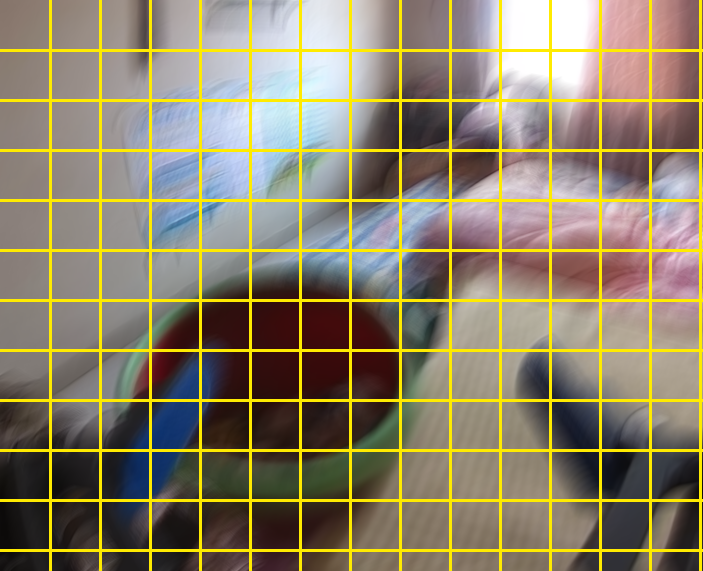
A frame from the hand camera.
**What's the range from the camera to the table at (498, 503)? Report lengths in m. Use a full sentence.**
Along the camera's viewing axis, the table at (498, 503) is 0.23m out.

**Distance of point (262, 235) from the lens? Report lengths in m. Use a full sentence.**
Looking through the camera, point (262, 235) is about 2.07m away.

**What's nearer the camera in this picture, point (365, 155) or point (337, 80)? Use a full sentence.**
Looking at point (365, 155) and point (337, 80), what sits nearer the lens is point (337, 80).

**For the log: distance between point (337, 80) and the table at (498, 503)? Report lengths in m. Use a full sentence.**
The real-world distance between point (337, 80) and the table at (498, 503) is approximately 2.42m.

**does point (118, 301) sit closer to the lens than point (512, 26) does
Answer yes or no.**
Yes.

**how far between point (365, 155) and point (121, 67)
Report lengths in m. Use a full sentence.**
The distance from point (365, 155) to point (121, 67) is 1.91m.

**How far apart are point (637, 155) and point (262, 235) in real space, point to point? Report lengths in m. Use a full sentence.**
The distance from point (637, 155) to point (262, 235) is 2.64m.

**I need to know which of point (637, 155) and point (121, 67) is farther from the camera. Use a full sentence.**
Looking at point (637, 155) and point (121, 67), the one further back is point (637, 155).

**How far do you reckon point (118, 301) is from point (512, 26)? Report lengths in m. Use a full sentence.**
Between point (118, 301) and point (512, 26), the distance is 3.06m.

